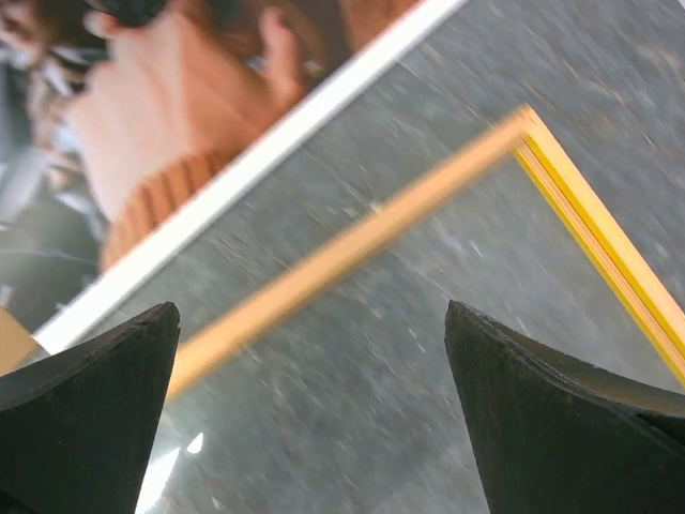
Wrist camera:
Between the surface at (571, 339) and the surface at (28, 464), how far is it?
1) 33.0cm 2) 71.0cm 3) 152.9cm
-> 1
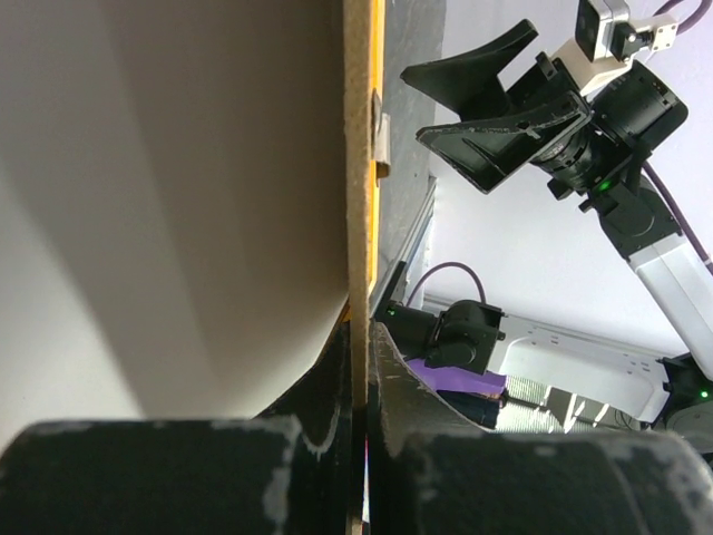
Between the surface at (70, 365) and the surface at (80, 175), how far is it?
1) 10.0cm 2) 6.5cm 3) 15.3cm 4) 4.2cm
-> 2
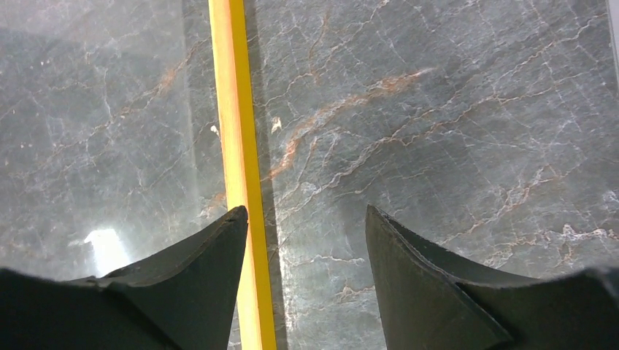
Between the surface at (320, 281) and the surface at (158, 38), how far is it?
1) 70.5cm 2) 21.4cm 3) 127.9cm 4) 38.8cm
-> 2
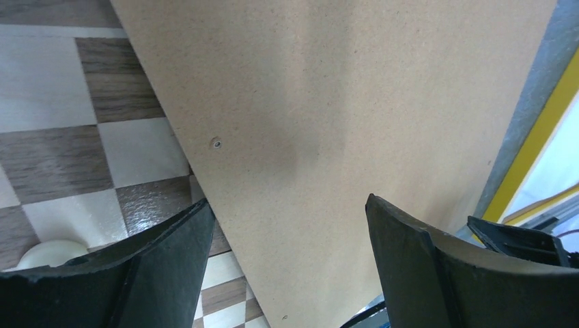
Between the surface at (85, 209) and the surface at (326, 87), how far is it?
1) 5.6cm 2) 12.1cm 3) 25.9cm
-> 2
